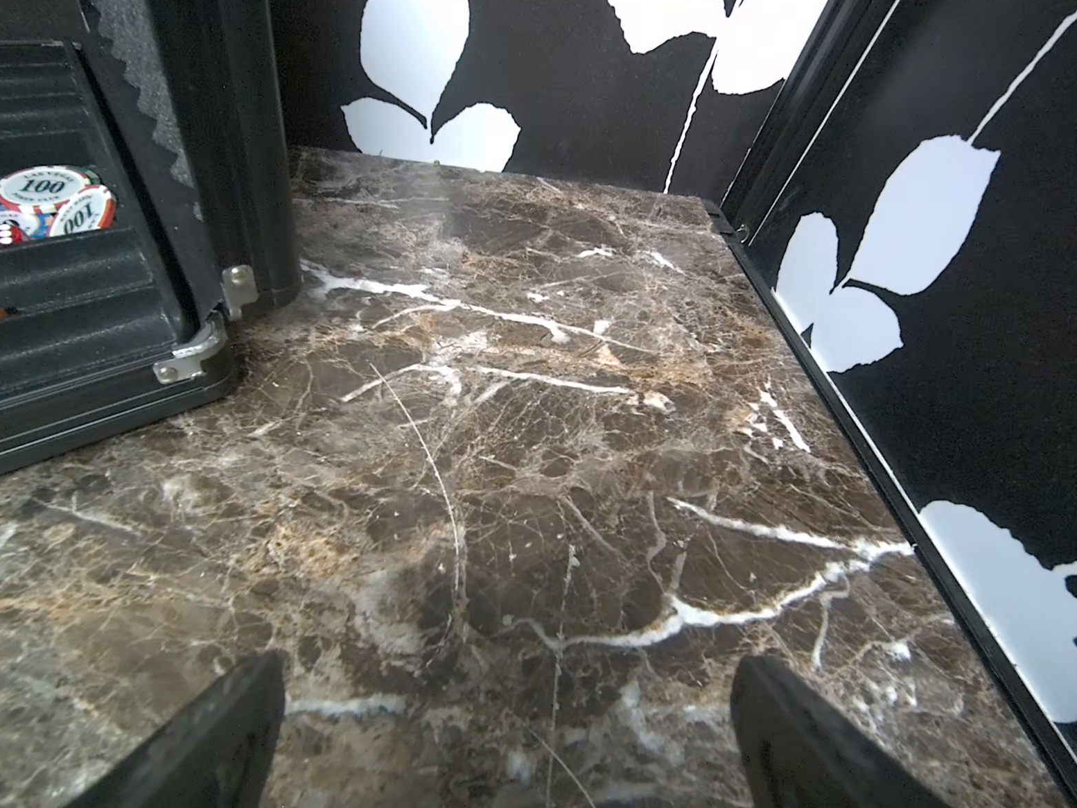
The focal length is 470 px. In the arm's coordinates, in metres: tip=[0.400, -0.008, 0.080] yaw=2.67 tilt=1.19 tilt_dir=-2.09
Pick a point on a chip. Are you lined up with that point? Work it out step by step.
Chip: pixel (39, 190)
Spot straight below the gripper: (474, 736)
Gap right in the picture: about -0.244 m
Gap up in the picture: about 0.216 m
Picture right, in the arm's axes = (cos(yaw), sin(yaw)) = (cos(2.67), sin(2.67)) = (-0.891, 0.454)
Picture up, in the arm's axes = (-sin(yaw), cos(yaw)) = (-0.454, -0.891)
Move = gap right * picture right + gap up * picture up = -0.244 * (-0.891, 0.454) + 0.216 * (-0.454, -0.891) = (0.119, -0.303) m
Target = tip + move = (0.400, -0.008) + (0.119, -0.303) = (0.519, -0.311) m
Distance to move = sqrt(0.119^2 + (-0.303)^2) = 0.326 m
Lined up (within 0.02 m)? 0.326 >= 0.02, so no
